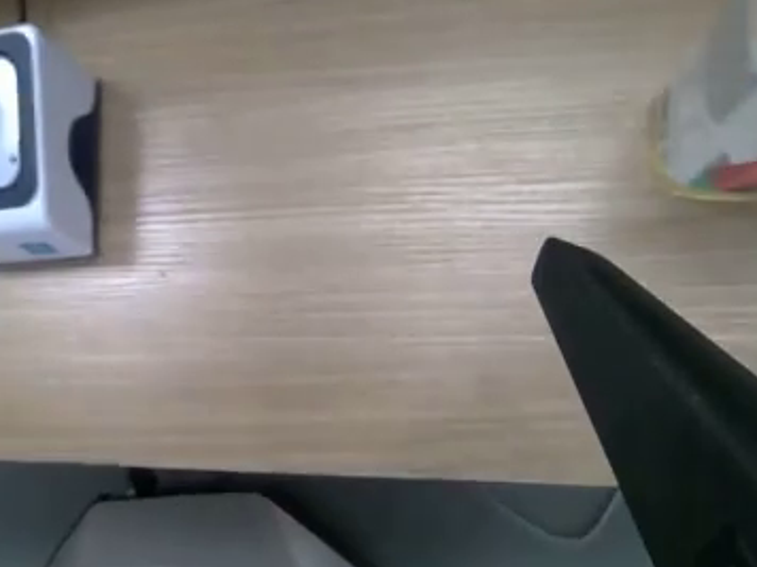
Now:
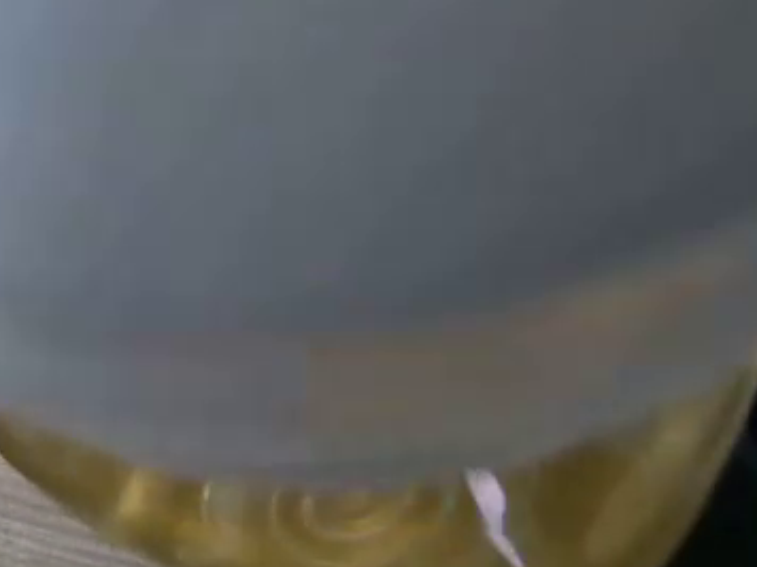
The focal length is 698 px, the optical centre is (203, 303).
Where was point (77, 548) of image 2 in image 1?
[523, 293]
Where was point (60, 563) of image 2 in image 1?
[515, 303]
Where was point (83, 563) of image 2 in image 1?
[530, 299]
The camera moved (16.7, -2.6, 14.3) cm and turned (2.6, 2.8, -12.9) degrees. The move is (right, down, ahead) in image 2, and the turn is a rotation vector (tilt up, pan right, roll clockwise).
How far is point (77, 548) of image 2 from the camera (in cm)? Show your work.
In image 1: (523, 293)
Lens distortion: small
Corrected for the turn = (523, 293) rotated by (-2.6, -2.8, 12.9) degrees = (474, 391)
Disparity in x = 474 - 77 = 397 px
Pixels from centre = 474 - 203 = 271 px
Depth = (focal length · move right - pixels from centre · move ahead) / disparity = (698 · 16.7 - 271 · 14.3) / 397 = (11656.6 - 3875.3) / 397 = 7781.3 / 397 = 19.6 cm
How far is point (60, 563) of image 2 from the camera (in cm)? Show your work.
In image 1: (515, 303)
Lens distortion: small
Corrected for the turn = (515, 303) rotated by (-2.6, -2.8, 12.9) degrees = (465, 399)
Disparity in x = 465 - 60 = 405 px
Pixels from centre = 465 - 203 = 262 px
Depth = (focal length · move right - pixels from centre · move ahead) / disparity = (698 · 16.7 - 262 · 14.3) / 405 = (11656.6 - 3746.6) / 405 = 7910 / 405 = 19.5 cm
